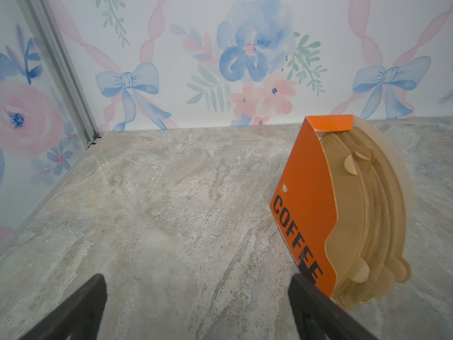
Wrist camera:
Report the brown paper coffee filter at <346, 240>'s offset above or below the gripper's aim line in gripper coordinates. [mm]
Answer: You'd move 36 millimetres down.
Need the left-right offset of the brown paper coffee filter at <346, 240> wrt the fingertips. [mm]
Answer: 131 millimetres right, roughly.
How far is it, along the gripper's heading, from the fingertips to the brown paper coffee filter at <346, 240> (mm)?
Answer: Estimated 62 millimetres.
